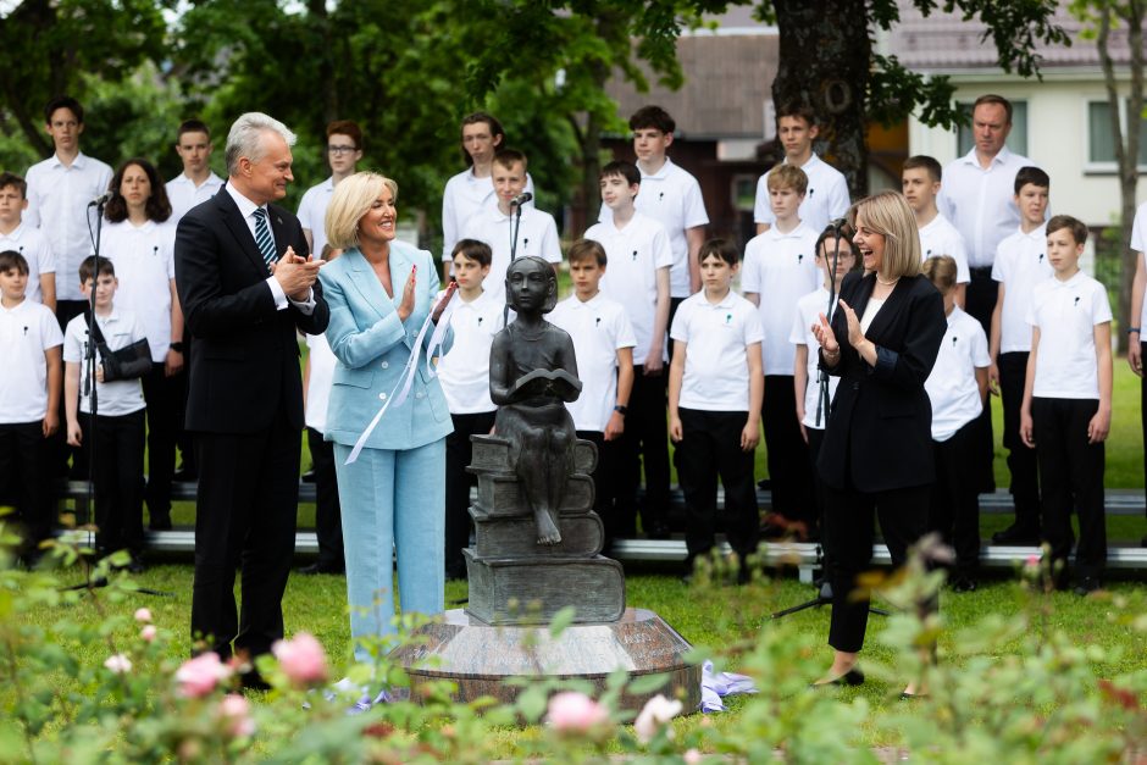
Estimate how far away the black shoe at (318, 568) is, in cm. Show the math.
Opposite edges: (298, 569), (344, 569)
True size across the view ≈ 29.6 cm
Size in the image = 344 - 298 = 46 px
Focal length ≈ 1680 px
Distance = focal length × true size / size in the image = 1680 × 29.6 / 46 = 1081.0 cm
